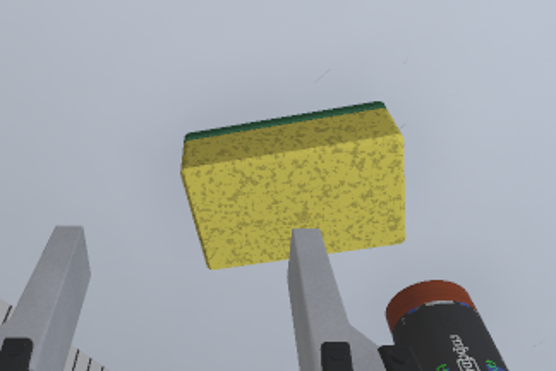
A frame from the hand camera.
Are the gripper fingertips closer than 3 centimeters to the sponge located at <296, 184>?
Answer:
no
The spot at <392, 208>, relative to the gripper: left side or right side? Tell me briefly.
Answer:
Hmm, right.
what sideways move puts the gripper in line with the spot at <520, 179>? Tell me briefly.
Answer:
16.4 centimeters to the right to line up with the spot at <520, 179>.
Determine the axial distance between the fingertips and the spot at <520, 179>. Tell me briefly.
Answer:
9.1 centimeters from the fingertips.
